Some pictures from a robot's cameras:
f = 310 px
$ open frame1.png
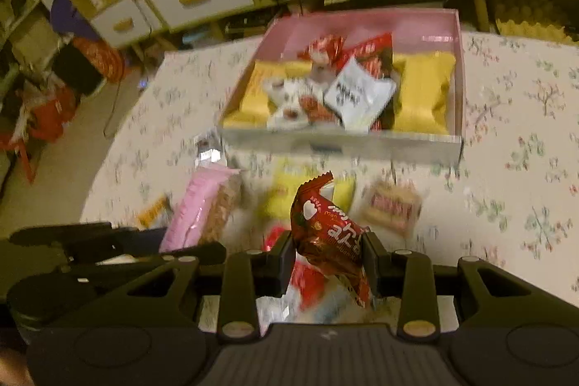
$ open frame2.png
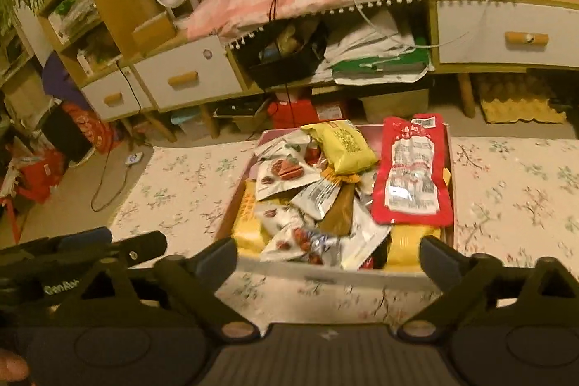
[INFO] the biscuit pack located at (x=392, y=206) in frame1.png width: 4.9 centimetres.
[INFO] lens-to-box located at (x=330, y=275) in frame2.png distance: 27.4 centimetres.
